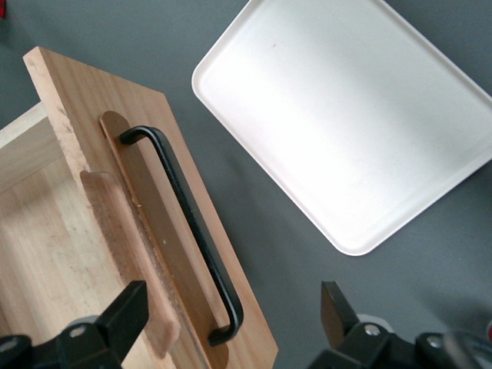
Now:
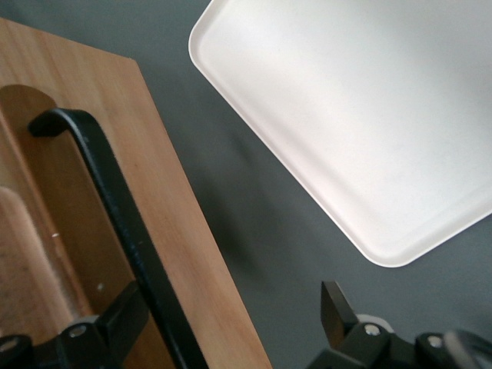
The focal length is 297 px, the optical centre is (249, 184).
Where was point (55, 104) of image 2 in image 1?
[128, 124]
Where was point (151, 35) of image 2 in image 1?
[158, 71]
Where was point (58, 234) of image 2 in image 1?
[140, 205]
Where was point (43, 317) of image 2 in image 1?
[132, 257]
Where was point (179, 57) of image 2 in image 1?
[182, 89]
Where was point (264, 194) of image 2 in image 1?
[253, 200]
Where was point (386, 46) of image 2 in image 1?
[346, 86]
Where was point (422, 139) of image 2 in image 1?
[375, 154]
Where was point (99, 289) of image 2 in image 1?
[164, 243]
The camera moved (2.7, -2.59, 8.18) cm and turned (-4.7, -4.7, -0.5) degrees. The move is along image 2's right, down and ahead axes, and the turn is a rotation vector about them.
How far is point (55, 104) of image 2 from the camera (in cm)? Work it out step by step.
In image 1: (128, 124)
Lens distortion: small
Without the rotation = (128, 124) rotated by (4.7, 4.7, 0.5) degrees = (154, 99)
Shift in x = 154 - 55 = 99 px
Pixels from centre = 154 - 249 = -95 px
Depth = (focal length * move right - pixels from centre * move ahead) / shift = (297 * 2.7 - (-95) * 8.18) / 99 = (801.9 - (-777.1)) / 99 = 1579 / 99 = 15.9 cm
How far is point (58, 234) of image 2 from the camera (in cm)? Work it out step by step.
In image 1: (140, 205)
Lens distortion: small
Without the rotation = (140, 205) rotated by (4.7, 4.7, 0.5) degrees = (167, 180)
Shift in x = 167 - 58 = 109 px
Pixels from centre = 167 - 249 = -82 px
Depth = (focal length * move right - pixels from centre * move ahead) / shift = (297 * 2.7 - (-82) * 8.18) / 109 = (801.9 - (-670.76)) / 109 = 1472.66 / 109 = 13.5 cm
